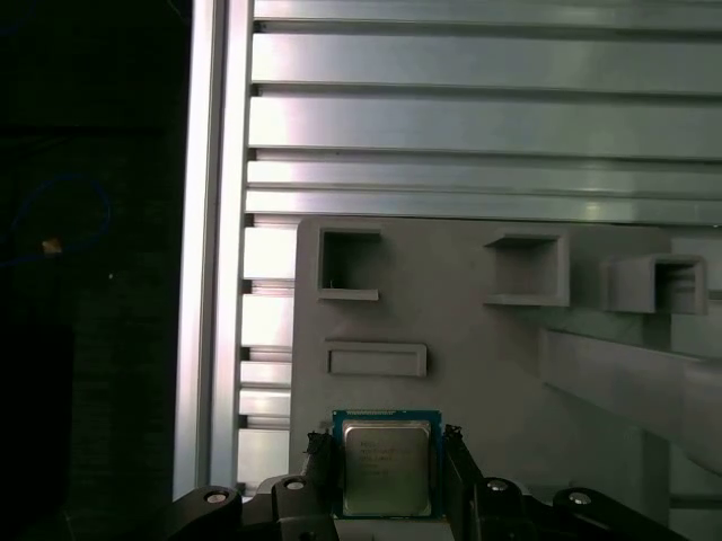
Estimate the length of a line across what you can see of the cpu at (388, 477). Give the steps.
Actual size ≈ 3.5 cm
Edges: (388, 410), (388, 519)
Size in the image = 519 − 410 = 109 px
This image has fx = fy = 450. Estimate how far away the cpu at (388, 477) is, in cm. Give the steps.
Distance from the camera = focal length × actual size / size in the image = 450 × 3.5 / 109 = 14.4 cm
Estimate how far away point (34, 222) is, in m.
1.149
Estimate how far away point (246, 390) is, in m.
0.265
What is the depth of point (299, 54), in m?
0.271
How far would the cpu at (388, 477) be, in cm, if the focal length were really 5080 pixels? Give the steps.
Distance from the camera = focal length × actual size / size in the image = 5080 × 3.5 / 109 = 163.1 cm
